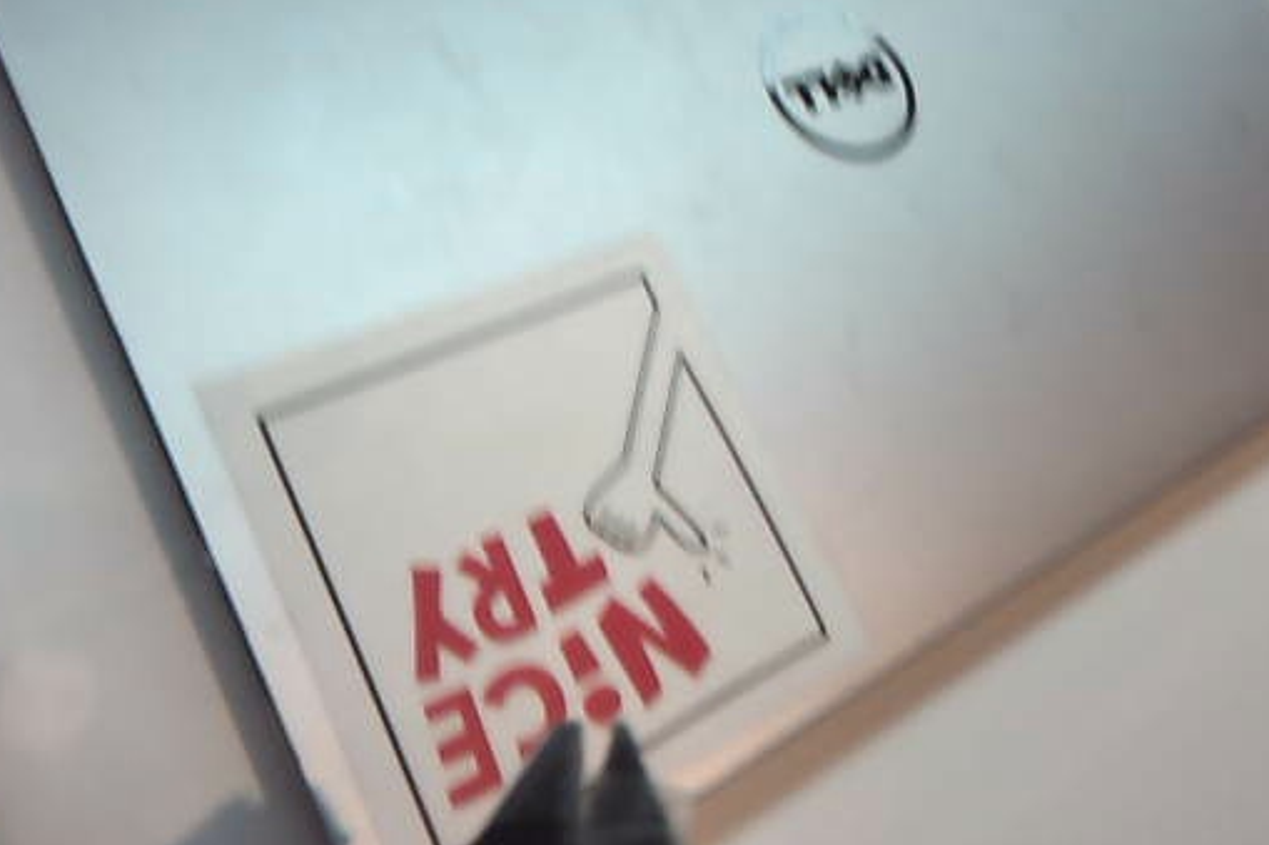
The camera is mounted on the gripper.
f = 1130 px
Fingers open to 0.1 meters. Is the white sticker narrow enough for them?
Answer:
Yes.
To reach the thin silver-grey laptop, which vertical direction in the picture must the white sticker travel?
Answer:
up
